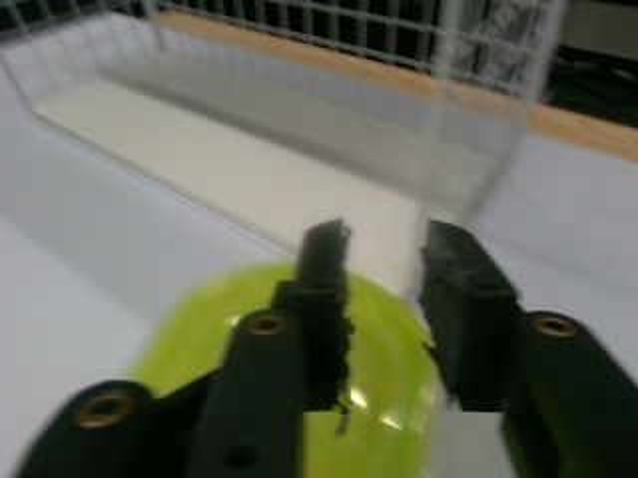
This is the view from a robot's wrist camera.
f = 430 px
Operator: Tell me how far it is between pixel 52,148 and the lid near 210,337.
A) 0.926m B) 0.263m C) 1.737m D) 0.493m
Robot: B)
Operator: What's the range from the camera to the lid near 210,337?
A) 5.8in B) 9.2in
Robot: B)
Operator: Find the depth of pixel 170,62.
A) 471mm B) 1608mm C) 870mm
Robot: A)
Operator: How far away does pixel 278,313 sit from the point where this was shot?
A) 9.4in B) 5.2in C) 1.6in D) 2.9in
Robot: D)
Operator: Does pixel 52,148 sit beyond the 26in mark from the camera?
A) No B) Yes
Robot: A)
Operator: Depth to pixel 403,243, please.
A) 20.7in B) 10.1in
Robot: B)
